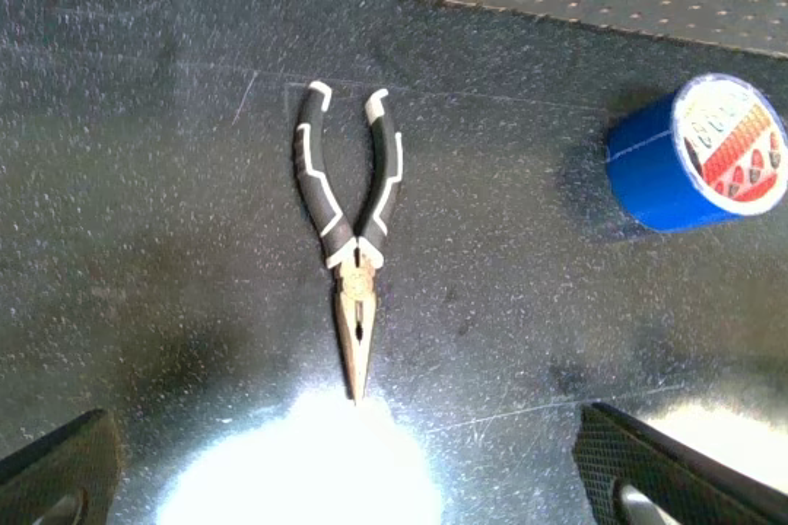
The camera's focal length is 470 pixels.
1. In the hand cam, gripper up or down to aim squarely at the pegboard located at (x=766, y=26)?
up
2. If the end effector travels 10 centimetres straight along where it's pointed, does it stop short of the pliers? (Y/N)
Y
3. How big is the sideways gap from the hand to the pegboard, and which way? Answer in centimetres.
29.1 right
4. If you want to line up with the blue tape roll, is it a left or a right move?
right
